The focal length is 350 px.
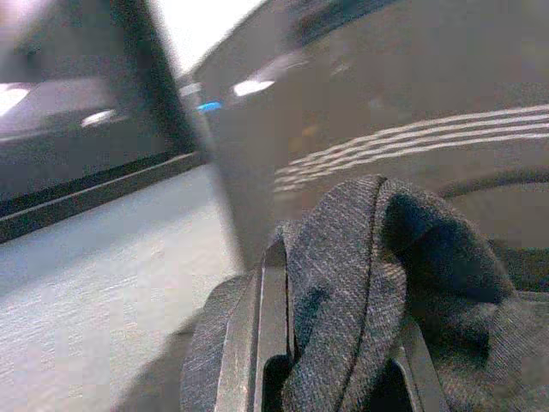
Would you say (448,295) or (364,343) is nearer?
(364,343)

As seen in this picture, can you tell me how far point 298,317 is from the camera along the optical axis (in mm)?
70

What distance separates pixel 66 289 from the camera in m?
0.418

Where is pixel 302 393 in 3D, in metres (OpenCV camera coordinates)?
(0.005, 0.034, 0.062)

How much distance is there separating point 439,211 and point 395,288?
2.3 centimetres

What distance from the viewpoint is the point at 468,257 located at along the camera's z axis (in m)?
0.083

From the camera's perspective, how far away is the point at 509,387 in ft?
0.239

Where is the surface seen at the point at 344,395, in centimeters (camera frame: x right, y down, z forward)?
(1.2, 3.3, 6.0)

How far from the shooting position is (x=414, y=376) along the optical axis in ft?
0.211

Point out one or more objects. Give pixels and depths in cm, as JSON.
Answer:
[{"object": "dark garment", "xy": [386, 258], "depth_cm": 6.9}]

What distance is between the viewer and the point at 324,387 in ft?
0.199

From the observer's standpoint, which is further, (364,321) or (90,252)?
(90,252)

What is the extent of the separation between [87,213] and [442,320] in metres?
0.464

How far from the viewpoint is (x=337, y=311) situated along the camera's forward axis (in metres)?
0.063

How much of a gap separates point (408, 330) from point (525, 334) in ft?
0.090

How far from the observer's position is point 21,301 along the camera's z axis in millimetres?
381

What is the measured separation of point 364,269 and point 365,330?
0.42 inches

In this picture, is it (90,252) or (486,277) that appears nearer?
(486,277)
